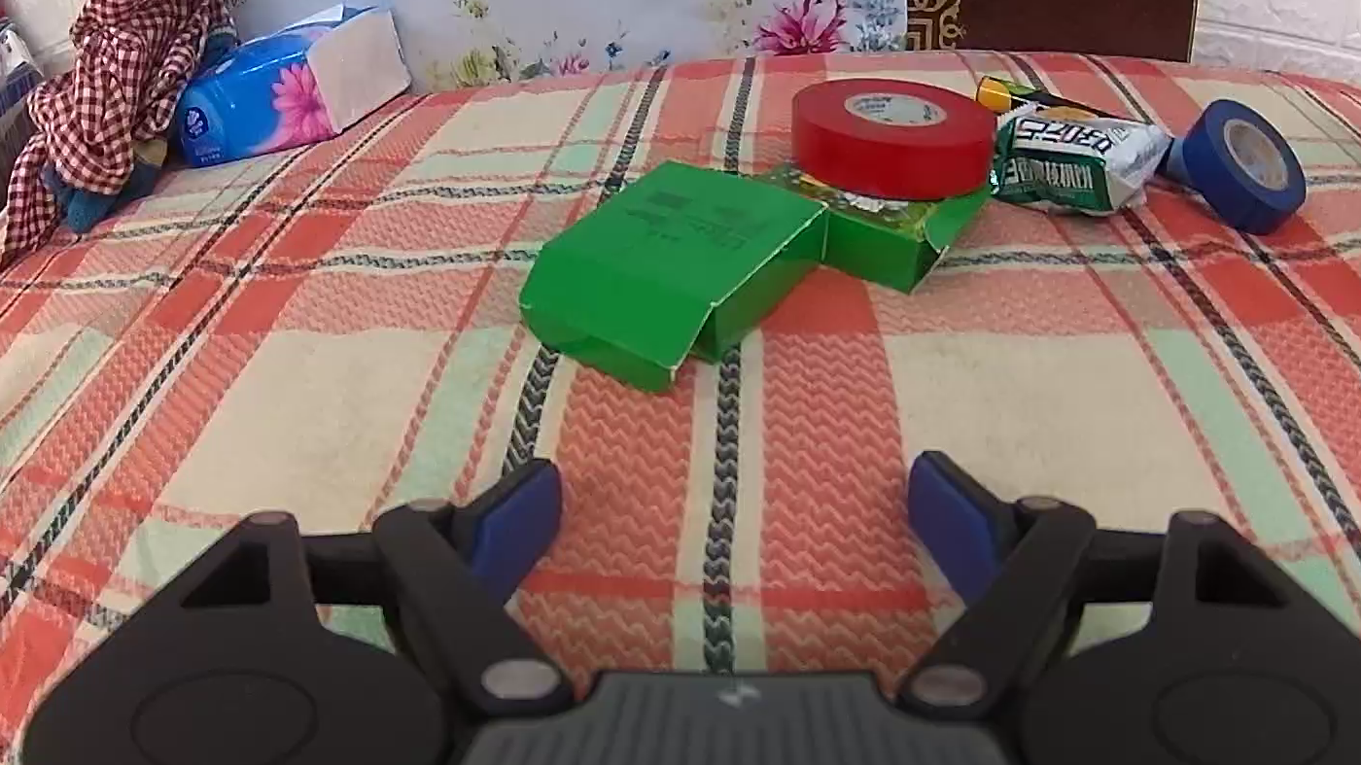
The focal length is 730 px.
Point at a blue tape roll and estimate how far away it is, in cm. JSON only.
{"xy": [1239, 164], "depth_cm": 22.9}
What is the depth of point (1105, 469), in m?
0.151
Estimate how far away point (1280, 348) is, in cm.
17.8
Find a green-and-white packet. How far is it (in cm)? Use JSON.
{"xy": [1079, 164], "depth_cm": 23.0}
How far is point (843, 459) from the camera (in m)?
0.161
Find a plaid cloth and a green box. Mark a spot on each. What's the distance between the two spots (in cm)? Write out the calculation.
Plaid cloth: at (365, 373), depth ≈ 19.4 cm
Green box: at (671, 271), depth ≈ 18.9 cm
Gap across the image ≈ 9.7 cm
Depth gap = 19.4 - 18.9 = 0.5 cm
Total distance = √(gap across the image² + depth gap²) = √(9.7² + 0.5²) = 9.7 cm
